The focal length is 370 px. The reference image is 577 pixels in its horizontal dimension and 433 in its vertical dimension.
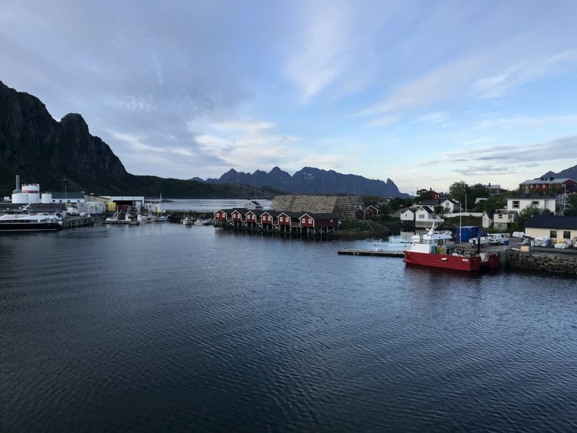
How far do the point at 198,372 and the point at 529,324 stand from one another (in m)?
19.5

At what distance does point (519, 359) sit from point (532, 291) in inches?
570

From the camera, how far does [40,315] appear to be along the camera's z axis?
23906 millimetres

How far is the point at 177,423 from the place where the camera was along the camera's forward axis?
13.2 meters

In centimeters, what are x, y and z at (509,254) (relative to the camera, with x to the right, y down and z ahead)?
(2333, 402, 3959)

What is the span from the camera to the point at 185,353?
1869 centimetres

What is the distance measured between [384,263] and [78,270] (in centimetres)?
3285

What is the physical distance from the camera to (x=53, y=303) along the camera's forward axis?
26609mm

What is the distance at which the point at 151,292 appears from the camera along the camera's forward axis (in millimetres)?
29828

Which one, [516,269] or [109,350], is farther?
[516,269]

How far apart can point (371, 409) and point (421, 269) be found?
2744 centimetres

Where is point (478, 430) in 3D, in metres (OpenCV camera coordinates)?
(6.61, 7.43, 13.01)

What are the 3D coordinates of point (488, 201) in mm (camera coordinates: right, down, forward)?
(40924, -3059, 76688)

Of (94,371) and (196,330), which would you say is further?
(196,330)

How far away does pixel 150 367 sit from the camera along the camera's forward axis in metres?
17.2

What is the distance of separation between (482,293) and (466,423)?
1886 cm

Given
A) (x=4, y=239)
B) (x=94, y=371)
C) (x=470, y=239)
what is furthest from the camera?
(x=4, y=239)

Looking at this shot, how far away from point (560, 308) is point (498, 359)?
11.1 meters

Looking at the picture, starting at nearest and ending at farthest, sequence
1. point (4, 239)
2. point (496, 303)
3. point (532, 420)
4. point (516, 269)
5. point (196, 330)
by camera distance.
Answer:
point (532, 420), point (196, 330), point (496, 303), point (516, 269), point (4, 239)

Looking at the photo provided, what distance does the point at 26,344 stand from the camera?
19.5m

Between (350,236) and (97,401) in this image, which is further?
(350,236)

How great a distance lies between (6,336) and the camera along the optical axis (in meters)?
20.4

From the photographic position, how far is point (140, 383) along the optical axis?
15.9 meters
